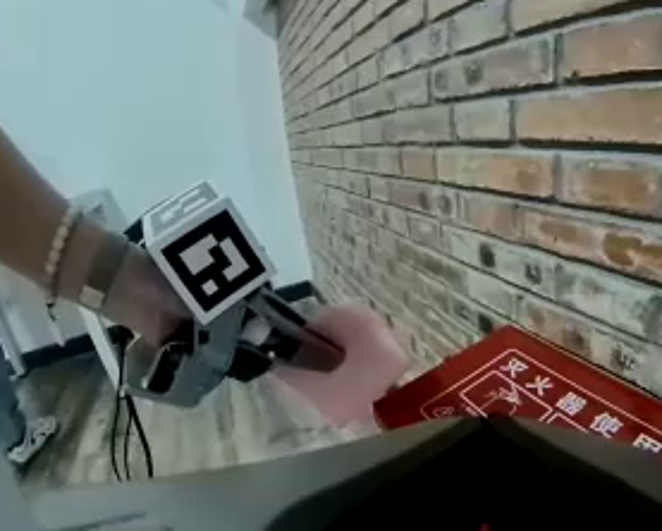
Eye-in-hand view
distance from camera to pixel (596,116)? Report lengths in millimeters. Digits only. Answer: 236
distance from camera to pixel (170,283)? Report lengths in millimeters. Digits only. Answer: 258
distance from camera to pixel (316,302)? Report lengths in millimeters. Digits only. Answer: 2011
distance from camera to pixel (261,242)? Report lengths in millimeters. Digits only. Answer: 1905
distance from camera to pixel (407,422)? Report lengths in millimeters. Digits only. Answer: 333
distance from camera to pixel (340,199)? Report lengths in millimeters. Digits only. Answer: 1094
